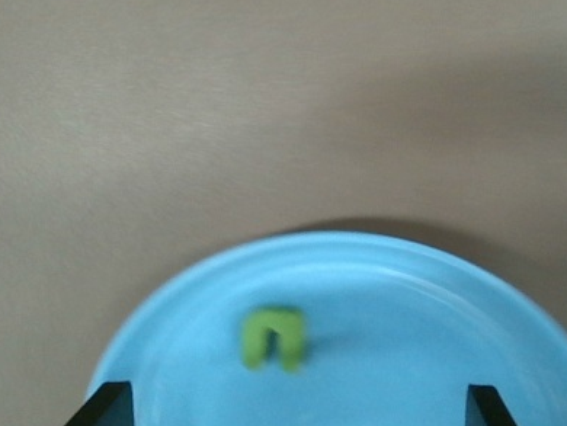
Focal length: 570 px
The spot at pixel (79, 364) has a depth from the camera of 241mm.
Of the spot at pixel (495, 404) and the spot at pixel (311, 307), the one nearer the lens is the spot at pixel (495, 404).
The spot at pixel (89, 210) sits 228mm from the camera.
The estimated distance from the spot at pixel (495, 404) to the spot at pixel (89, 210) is 166mm.
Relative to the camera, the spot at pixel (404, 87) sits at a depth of 199mm.
